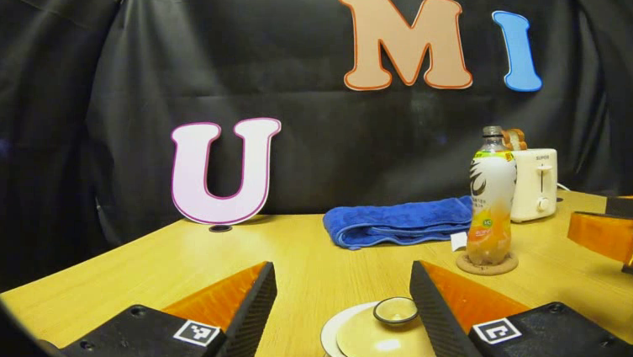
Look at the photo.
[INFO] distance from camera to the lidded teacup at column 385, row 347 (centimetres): 12
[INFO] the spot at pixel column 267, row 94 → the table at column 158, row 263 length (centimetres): 50
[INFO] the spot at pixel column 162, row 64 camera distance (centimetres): 59
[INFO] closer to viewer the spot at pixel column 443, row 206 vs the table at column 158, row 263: table at column 158, row 263
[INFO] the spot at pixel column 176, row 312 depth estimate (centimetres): 9
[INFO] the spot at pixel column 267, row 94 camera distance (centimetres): 64
